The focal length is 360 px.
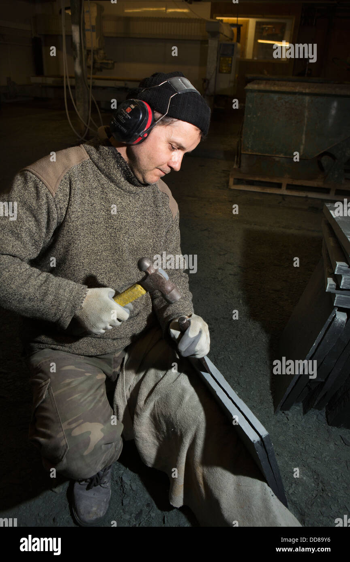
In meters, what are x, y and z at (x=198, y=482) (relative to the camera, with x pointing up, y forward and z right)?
(-0.79, 1.41, 0.09)

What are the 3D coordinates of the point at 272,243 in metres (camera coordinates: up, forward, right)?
(0.41, 3.97, 1.07)

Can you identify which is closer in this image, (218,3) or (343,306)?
(343,306)

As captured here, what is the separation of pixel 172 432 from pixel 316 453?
2.75 feet

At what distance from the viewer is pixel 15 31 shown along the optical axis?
12137 mm

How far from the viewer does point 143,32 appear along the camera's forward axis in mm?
11329

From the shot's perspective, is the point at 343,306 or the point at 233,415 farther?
the point at 343,306

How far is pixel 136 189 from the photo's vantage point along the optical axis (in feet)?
4.75

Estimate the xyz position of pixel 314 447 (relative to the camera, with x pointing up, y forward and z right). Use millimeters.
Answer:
(-854, 1860, 717)

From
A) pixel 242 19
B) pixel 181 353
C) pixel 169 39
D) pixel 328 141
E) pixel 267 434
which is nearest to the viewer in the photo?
pixel 267 434

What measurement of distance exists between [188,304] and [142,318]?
23cm

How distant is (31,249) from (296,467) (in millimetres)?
1574

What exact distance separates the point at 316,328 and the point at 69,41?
14579mm

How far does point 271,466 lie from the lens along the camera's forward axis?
1.24 metres

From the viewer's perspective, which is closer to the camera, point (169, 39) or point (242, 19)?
point (169, 39)

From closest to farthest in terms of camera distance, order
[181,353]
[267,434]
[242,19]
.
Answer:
[267,434], [181,353], [242,19]

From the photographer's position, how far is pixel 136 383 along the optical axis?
162 cm

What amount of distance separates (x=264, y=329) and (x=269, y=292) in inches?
19.8

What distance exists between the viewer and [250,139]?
5142mm

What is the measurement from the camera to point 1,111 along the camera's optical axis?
35.7 ft

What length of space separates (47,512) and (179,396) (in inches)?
29.3

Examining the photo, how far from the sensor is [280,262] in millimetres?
3545

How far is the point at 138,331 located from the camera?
5.59ft
